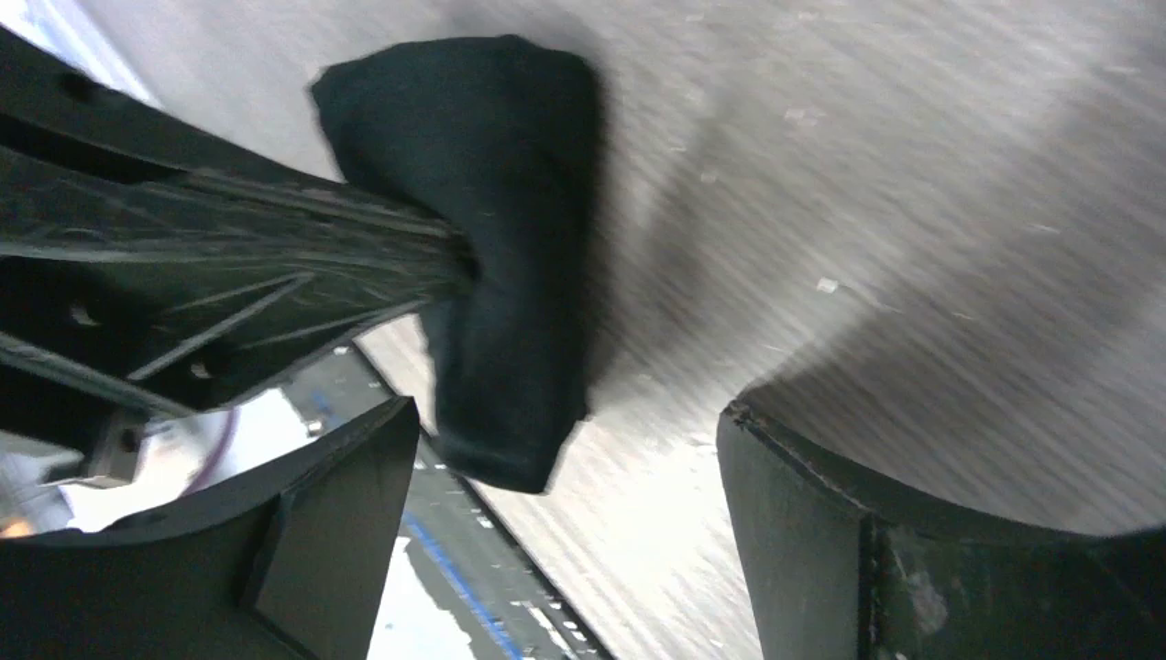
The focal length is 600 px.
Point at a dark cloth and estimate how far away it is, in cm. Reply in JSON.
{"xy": [464, 117], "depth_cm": 13.2}
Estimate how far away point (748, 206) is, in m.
0.128
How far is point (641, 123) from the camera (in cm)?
13.8
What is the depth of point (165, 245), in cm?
10.8
